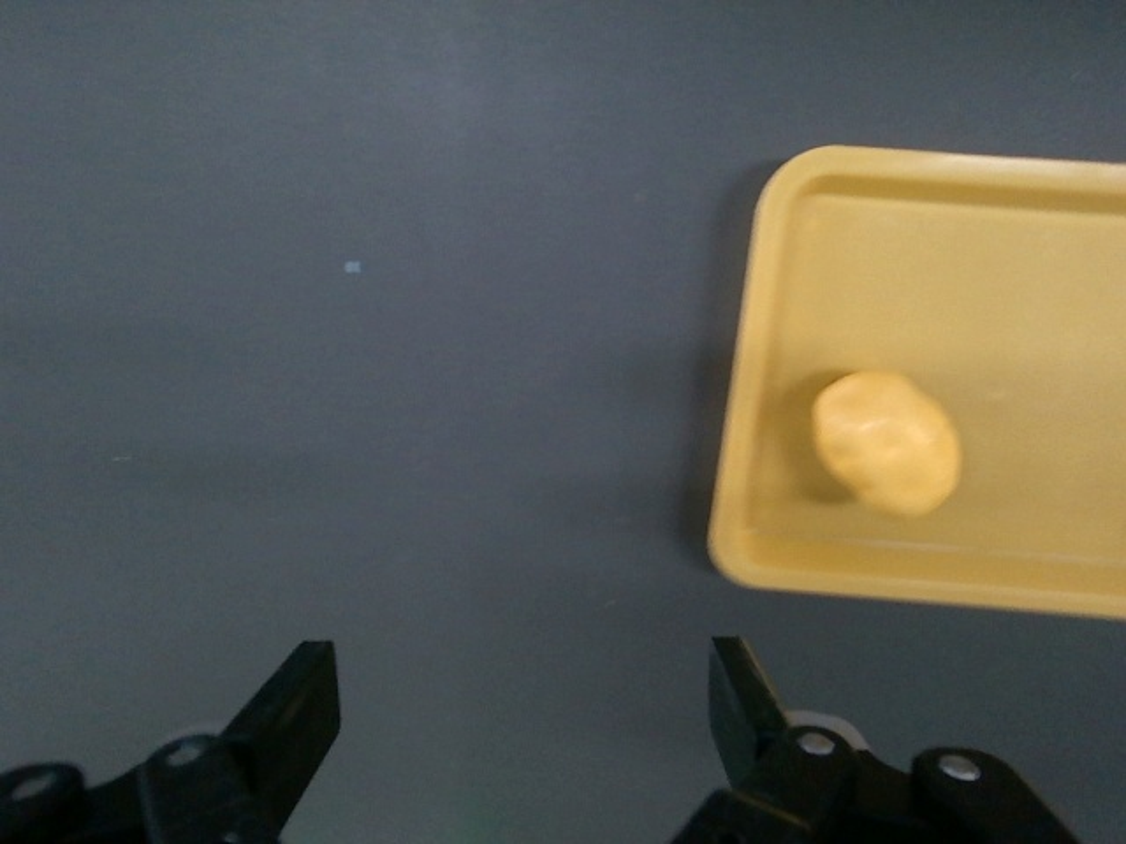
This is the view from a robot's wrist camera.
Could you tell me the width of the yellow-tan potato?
Approximately 9.1 cm
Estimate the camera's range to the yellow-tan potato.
Approximately 37.0 cm
